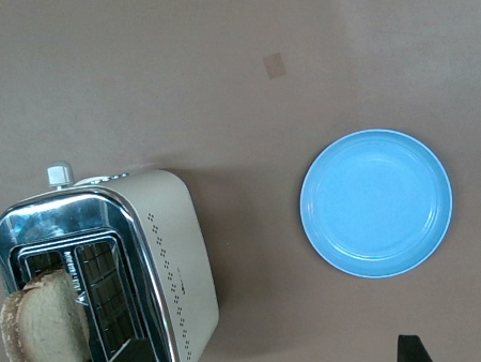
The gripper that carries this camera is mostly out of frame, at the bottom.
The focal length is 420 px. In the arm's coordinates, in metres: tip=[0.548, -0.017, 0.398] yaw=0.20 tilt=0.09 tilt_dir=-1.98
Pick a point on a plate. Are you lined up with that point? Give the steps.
Plate: pixel (377, 193)
Spot straight below the gripper: (311, 186)
Offset right in the image ≈ 0.088 m
Offset up in the image ≈ -0.012 m
Image right, in the arm's axes = (cos(yaw), sin(yaw)) = (cos(0.20), sin(0.20)) = (0.980, 0.199)
Image up, in the arm's axes = (-sin(yaw), cos(yaw)) = (-0.199, 0.980)
Move = offset right × image right + offset up × image up = 0.088 × (0.980, 0.199) + (-0.012) × (-0.199, 0.980) = (0.089, 0.006) m
Goal = tip + move = (0.548, -0.017) + (0.089, 0.006) = (0.637, -0.011) m
Distance to move = √(0.089² + 0.006²) = 0.089 m
Lined up (within 0.02 m)? 0.089 ≥ 0.02, so no
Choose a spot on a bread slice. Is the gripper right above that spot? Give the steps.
Bread slice: pixel (45, 327)
Spot straight below the gripper: (311, 186)
Offset right in the image ≈ -0.247 m
Offset up in the image ≈ -0.100 m
Image right, in the arm's axes = (cos(yaw), sin(yaw)) = (cos(0.20), sin(0.20)) = (0.980, 0.199)
Image up, in the arm's axes = (-sin(yaw), cos(yaw)) = (-0.199, 0.980)
Move = offset right × image right + offset up × image up = -0.247 × (0.980, 0.199) + (-0.100) × (-0.199, 0.980) = (-0.222, -0.147) m
Goal = tip + move = (0.548, -0.017) + (-0.222, -0.147) = (0.326, -0.164) m
Distance to move = √((-0.222)² + (-0.147)²) = 0.266 m
Lined up (within 0.02 m)? 0.266 ≥ 0.02, so no
